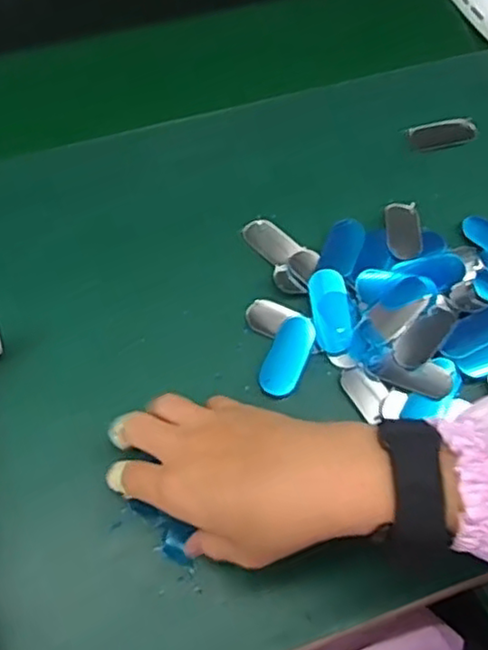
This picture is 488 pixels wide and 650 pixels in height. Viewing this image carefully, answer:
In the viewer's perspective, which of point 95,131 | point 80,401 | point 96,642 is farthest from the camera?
point 95,131

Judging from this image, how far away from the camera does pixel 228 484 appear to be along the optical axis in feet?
1.042

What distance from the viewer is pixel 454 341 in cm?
45.8

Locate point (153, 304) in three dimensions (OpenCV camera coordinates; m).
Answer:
(-0.066, -0.017, 0.476)

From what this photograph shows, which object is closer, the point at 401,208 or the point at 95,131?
the point at 401,208

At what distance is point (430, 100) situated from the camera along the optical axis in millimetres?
678

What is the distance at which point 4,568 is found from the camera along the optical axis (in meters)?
0.389

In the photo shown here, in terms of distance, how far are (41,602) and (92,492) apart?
6.4cm

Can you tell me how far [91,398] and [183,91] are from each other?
465 millimetres

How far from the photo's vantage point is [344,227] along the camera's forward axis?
1.621ft

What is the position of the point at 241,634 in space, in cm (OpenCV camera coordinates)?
(-0.2, 16.8, 38.6)

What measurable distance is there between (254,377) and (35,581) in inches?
6.95

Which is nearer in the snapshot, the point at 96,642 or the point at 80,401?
the point at 96,642

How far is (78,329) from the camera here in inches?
18.25

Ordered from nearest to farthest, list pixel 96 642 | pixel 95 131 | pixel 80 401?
pixel 96 642 → pixel 80 401 → pixel 95 131

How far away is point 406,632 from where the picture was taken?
484 millimetres

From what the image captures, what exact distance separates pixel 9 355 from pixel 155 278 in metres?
0.115

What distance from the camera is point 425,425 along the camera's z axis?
320 millimetres

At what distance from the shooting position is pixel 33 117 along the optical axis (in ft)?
2.370

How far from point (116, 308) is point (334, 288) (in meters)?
0.157

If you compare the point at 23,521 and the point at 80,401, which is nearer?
the point at 23,521

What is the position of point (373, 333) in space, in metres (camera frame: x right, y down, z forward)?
(0.088, 0.003, 0.456)

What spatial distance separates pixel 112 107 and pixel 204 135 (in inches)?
11.37
